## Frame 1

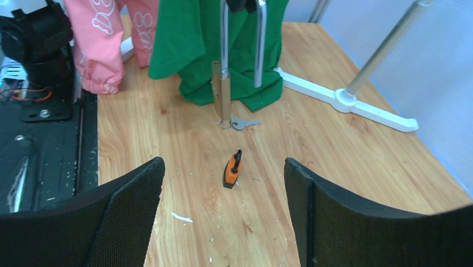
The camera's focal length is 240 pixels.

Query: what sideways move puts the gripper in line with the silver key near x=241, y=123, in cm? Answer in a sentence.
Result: To be in line with the silver key near x=241, y=123, the fingertips should slide 1.9 cm to the right.
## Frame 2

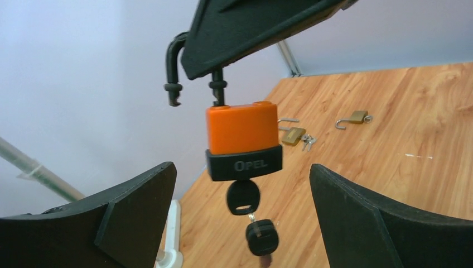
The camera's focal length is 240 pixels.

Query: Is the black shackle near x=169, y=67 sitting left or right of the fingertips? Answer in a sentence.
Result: With the gripper as reference, the black shackle near x=169, y=67 sits to the left.
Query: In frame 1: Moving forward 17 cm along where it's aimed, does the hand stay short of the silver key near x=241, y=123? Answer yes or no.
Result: Yes.
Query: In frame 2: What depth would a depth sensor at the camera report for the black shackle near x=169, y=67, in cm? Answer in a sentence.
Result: The depth at the black shackle near x=169, y=67 is 13.2 cm.
